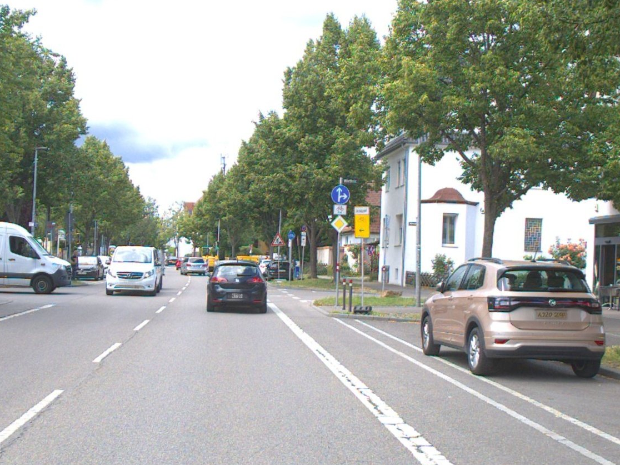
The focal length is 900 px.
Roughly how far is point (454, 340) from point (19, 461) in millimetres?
8492

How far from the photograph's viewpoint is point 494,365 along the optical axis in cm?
1238

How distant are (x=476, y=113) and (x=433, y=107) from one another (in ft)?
4.23

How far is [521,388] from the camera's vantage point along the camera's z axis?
11128 millimetres

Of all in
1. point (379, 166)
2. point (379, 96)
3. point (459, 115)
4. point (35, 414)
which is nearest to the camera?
point (35, 414)

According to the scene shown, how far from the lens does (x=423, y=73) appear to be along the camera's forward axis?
21.7 meters

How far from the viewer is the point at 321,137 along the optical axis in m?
47.6

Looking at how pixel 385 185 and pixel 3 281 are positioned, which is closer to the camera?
pixel 3 281

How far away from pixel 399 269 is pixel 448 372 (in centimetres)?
3847

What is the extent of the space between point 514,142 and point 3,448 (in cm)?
1557

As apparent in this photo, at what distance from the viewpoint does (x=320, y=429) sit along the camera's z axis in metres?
8.07

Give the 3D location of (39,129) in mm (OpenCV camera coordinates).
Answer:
(-12888, -4710, 42237)

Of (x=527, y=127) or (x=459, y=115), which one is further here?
(x=459, y=115)

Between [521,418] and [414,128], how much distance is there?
53.6 feet

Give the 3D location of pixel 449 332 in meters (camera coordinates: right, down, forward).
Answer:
(2.13, 1.46, 13.88)

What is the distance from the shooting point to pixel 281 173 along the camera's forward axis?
4844 cm

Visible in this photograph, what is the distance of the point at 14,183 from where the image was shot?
42949 millimetres

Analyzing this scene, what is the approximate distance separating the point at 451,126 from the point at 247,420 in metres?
16.2

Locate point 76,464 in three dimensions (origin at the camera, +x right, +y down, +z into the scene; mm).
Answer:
(-1719, 1629, 6483)

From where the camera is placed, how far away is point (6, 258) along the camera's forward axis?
33.3m

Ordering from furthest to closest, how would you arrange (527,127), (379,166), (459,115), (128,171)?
(128,171)
(379,166)
(459,115)
(527,127)

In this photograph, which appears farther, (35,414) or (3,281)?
(3,281)

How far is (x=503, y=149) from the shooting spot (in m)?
21.0
